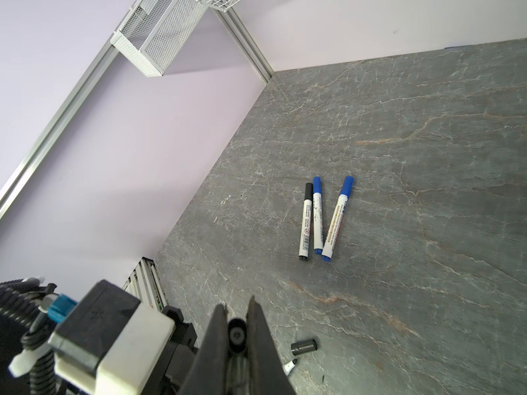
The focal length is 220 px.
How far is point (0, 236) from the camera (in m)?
0.535
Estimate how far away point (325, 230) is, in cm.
37.3
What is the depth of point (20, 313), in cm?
11.4
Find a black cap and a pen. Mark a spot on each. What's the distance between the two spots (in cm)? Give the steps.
Black cap: pixel (308, 185), depth ~ 42.4 cm
Pen: pixel (327, 251), depth ~ 34.1 cm
Offset in the image plane ~ 9.6 cm
Depth offset = 42.4 - 34.1 = 8.3 cm
Distance = sqrt(offset in the image plane**2 + depth offset**2) = sqrt(9.6**2 + 8.3**2) = 12.7 cm
